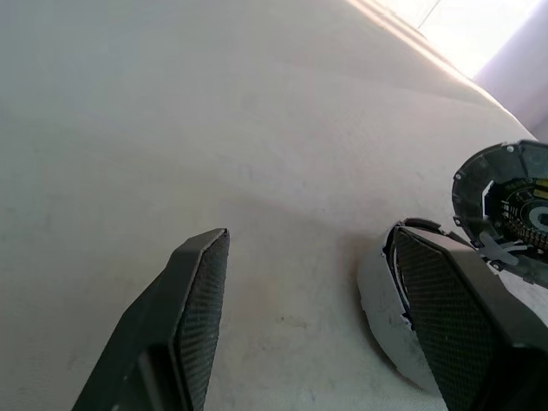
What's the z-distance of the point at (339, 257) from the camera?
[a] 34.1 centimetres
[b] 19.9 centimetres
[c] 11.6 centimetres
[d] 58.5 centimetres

b

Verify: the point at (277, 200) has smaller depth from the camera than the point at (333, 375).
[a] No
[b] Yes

a

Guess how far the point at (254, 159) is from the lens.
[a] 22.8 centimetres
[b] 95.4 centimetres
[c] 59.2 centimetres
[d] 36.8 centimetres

a

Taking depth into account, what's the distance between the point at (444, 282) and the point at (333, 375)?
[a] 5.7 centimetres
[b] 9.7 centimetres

b

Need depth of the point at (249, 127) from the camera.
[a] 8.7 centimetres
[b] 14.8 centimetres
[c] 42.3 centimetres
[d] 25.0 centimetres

d

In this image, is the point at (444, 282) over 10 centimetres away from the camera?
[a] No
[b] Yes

a

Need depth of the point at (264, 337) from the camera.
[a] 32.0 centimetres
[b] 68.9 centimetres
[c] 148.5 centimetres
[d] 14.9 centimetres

d

